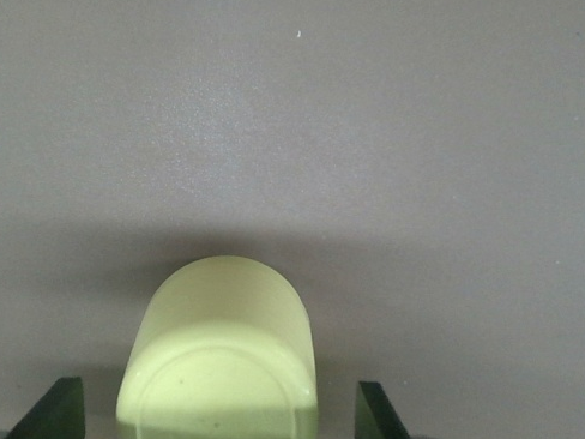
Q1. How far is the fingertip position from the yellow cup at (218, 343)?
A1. 47 mm.

